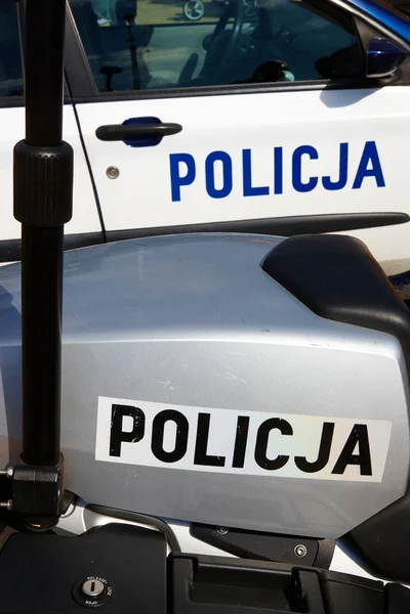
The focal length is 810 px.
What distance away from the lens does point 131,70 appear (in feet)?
9.64

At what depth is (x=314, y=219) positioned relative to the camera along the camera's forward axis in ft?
9.91

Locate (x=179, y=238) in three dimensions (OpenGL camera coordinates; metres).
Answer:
(-0.05, 0.13, -1.58)

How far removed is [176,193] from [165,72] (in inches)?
18.5

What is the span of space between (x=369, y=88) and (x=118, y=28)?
0.96 metres

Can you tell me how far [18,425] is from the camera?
1101 mm

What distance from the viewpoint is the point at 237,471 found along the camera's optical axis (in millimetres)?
1064

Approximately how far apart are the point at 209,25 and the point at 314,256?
210 centimetres

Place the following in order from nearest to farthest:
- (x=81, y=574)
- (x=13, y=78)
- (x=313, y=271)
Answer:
(x=81, y=574) → (x=313, y=271) → (x=13, y=78)

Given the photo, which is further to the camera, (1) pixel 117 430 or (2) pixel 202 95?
(2) pixel 202 95

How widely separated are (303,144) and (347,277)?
1.83m

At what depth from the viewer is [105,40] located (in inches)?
116

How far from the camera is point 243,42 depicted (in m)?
3.07

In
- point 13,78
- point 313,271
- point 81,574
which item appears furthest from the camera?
point 13,78

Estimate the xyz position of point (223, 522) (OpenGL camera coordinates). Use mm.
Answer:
(26, -293, -1096)

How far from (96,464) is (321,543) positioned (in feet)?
1.08

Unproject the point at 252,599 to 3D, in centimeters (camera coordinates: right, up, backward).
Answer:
(6, -37, -102)

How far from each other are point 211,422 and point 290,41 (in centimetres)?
235

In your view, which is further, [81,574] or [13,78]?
[13,78]

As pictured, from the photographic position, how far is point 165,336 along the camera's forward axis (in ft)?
3.50

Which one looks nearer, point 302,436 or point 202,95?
point 302,436

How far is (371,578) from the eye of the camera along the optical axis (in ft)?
3.62

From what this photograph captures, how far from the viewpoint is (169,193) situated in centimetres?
291
